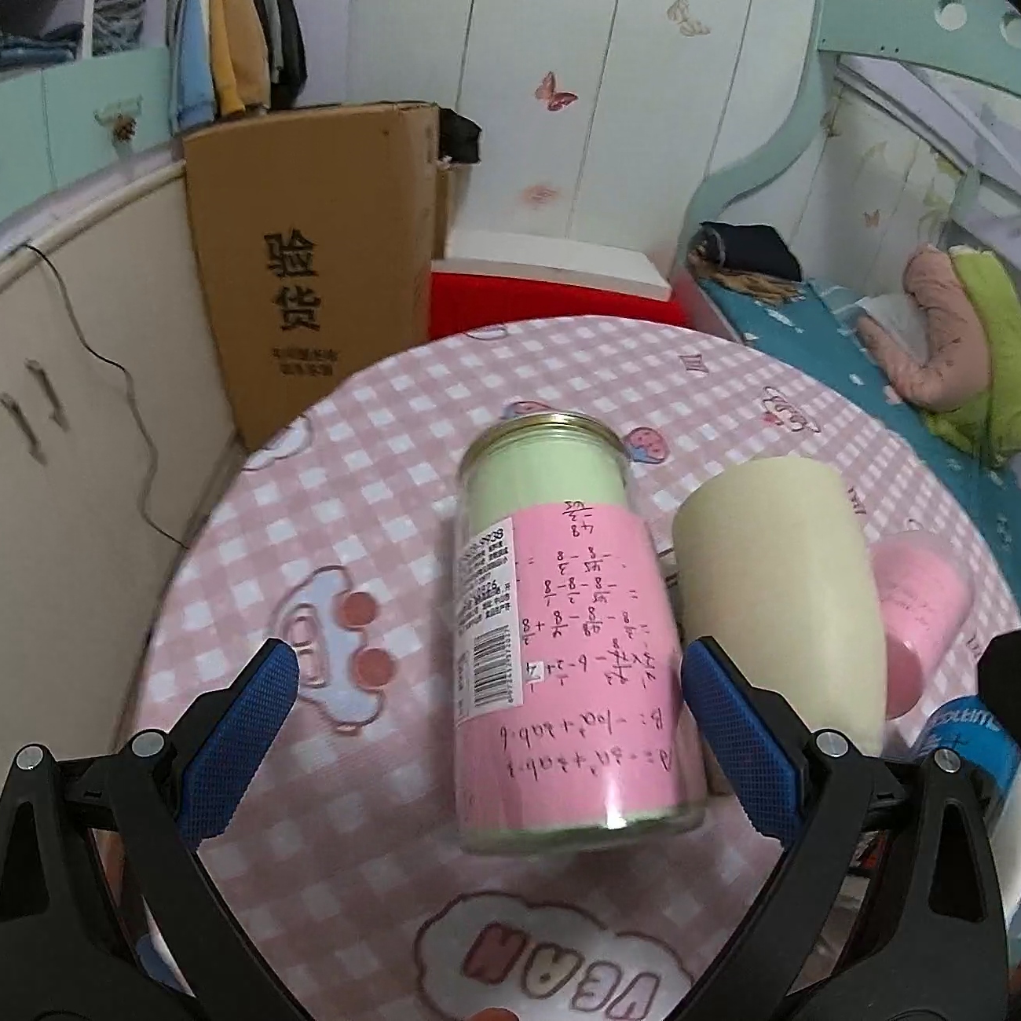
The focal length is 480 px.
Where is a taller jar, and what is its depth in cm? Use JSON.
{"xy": [560, 629], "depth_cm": 11.1}
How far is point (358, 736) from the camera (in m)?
0.147
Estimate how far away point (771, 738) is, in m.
0.068
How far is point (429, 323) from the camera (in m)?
1.208
